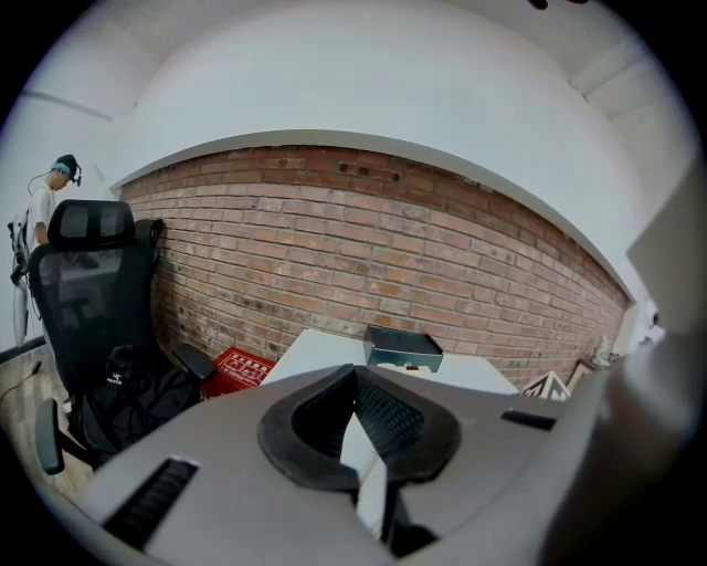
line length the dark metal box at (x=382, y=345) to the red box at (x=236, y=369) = 596 mm.
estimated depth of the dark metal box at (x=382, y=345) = 492 mm.
